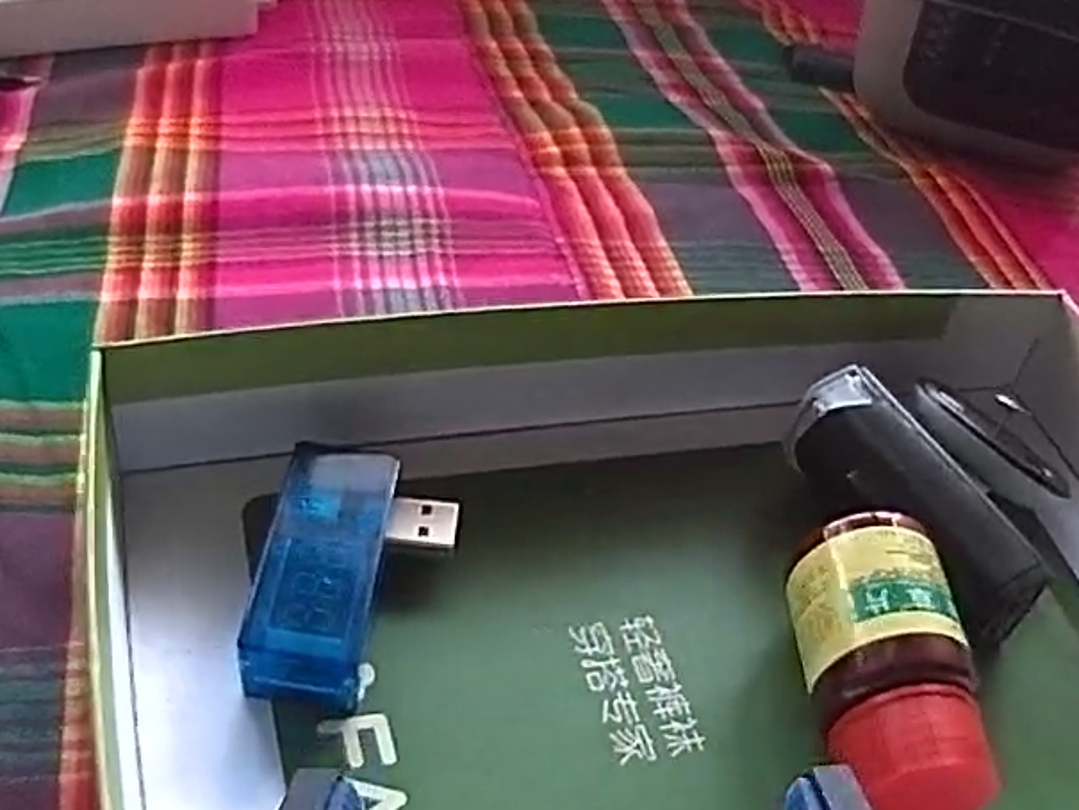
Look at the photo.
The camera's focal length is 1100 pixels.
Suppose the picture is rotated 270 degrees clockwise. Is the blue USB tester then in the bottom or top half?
Bottom.

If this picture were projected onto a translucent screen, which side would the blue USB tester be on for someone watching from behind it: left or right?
Right.

